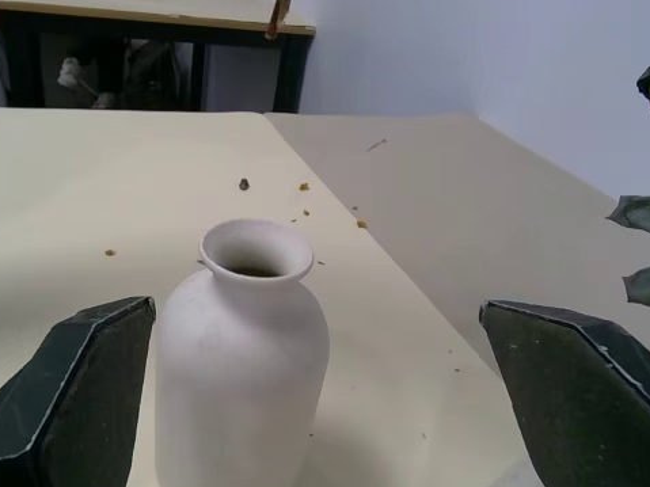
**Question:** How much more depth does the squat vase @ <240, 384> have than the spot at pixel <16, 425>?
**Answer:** 14.9 cm

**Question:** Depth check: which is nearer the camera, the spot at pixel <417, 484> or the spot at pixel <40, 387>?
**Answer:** The spot at pixel <40, 387>

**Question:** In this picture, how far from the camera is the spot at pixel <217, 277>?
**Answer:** 20.6 cm

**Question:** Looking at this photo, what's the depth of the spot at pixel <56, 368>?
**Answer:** 6.5 cm

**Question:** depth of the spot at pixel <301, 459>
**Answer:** 25.9 cm

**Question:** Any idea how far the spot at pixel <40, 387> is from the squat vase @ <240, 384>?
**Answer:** 14.9 cm

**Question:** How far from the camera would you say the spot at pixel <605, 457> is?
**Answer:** 7.3 cm

